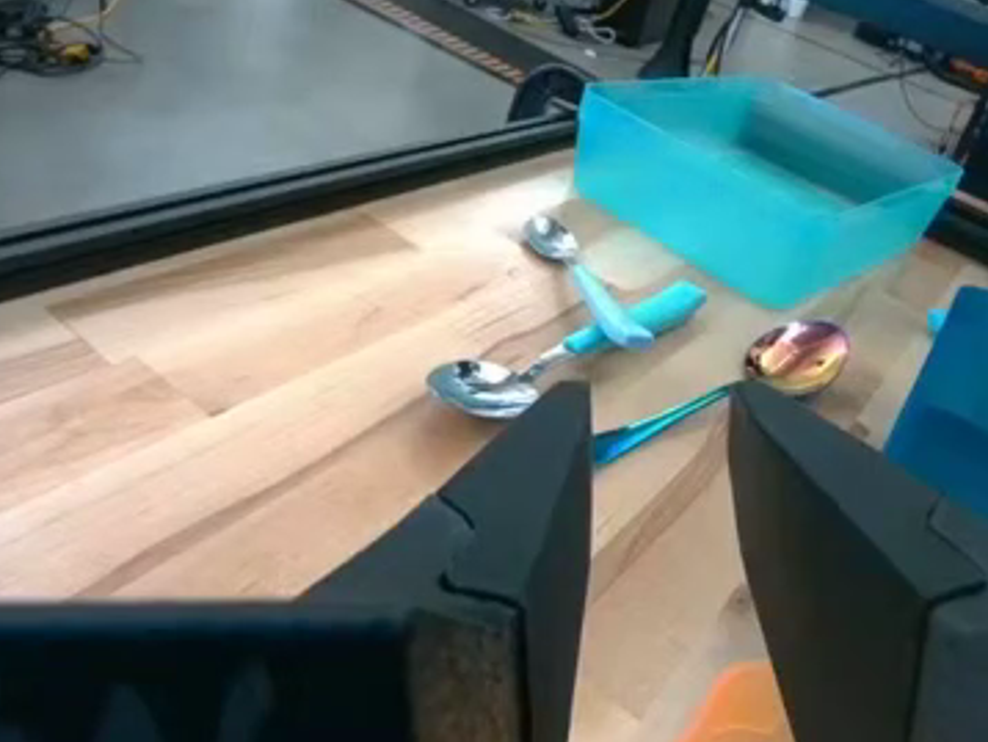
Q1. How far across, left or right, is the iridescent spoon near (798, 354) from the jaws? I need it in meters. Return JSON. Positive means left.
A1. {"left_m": -0.094}

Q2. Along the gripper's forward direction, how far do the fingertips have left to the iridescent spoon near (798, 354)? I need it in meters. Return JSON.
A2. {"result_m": 0.297}

